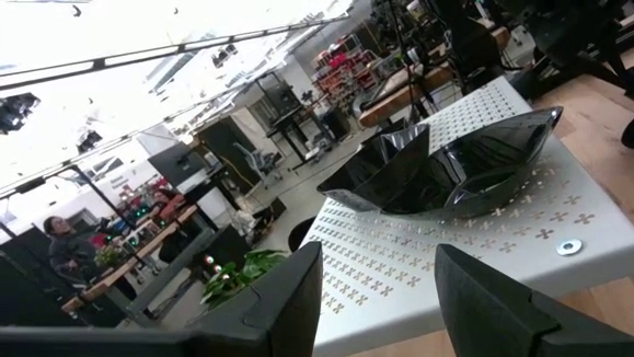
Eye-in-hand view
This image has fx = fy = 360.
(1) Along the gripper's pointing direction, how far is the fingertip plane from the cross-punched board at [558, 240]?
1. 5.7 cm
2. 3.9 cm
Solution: 1. 5.7 cm
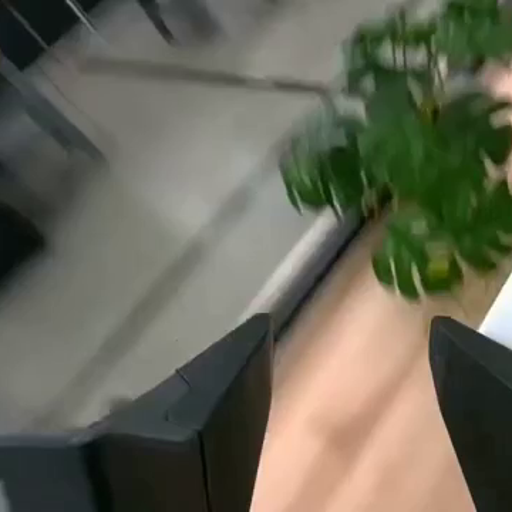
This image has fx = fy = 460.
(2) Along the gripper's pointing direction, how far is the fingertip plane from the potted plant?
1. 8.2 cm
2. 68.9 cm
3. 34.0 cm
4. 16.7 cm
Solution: 4. 16.7 cm
